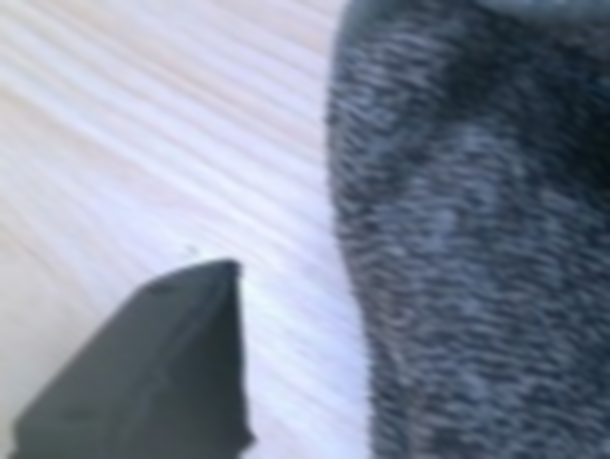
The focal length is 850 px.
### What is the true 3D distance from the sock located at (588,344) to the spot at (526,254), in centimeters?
1.5 cm

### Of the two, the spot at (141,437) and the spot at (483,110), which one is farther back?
the spot at (483,110)

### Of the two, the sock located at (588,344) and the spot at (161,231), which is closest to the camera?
the sock located at (588,344)

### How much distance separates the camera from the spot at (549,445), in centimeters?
10.4 cm

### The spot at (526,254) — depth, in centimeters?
11.4 cm

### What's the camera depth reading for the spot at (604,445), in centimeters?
10.6 cm

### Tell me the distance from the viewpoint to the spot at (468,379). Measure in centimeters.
10.9 cm

